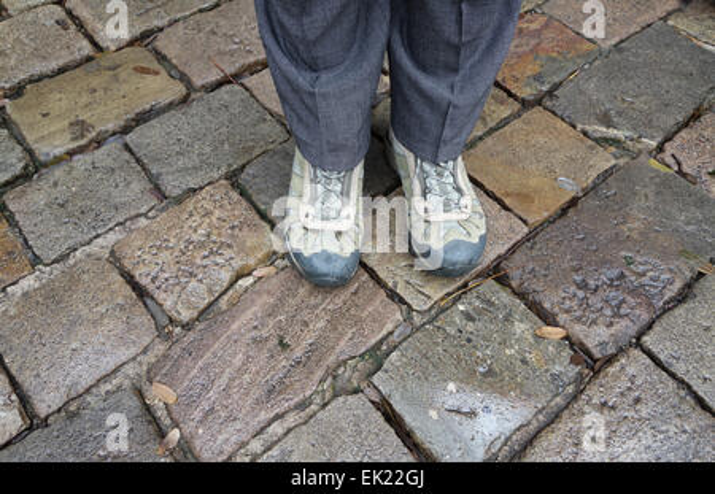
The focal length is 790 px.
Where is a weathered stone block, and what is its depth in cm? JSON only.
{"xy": [267, 355], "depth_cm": 85.7}
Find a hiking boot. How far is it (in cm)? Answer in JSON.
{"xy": [440, 213], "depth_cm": 90.1}
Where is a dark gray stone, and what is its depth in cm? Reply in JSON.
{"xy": [475, 377], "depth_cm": 83.7}
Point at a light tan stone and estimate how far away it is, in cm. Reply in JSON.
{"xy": [91, 102], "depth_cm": 106.4}
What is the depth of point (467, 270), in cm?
90.1
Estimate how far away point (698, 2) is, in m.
1.21
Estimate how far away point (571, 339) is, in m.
0.86
